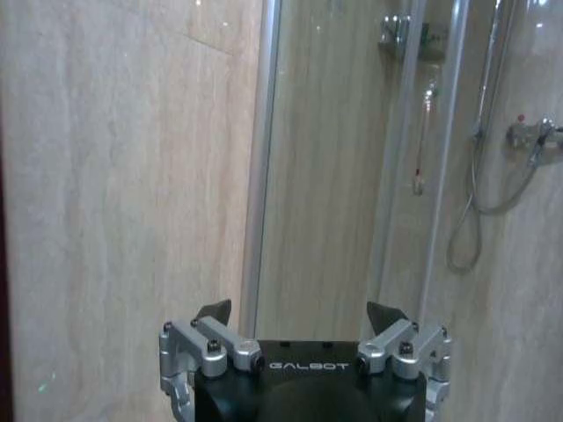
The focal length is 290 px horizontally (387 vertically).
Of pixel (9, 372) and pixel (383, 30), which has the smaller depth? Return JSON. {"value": "pixel (9, 372)"}
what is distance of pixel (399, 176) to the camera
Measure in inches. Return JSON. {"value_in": 21.4}
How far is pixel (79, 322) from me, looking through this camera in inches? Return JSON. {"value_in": 20.3}
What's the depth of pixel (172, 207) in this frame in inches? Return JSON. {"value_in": 24.0}
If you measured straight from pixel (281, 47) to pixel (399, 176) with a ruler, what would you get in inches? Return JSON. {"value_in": 15.1}
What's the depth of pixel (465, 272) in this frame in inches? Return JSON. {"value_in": 43.8}
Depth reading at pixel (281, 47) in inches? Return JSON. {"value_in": 28.1}
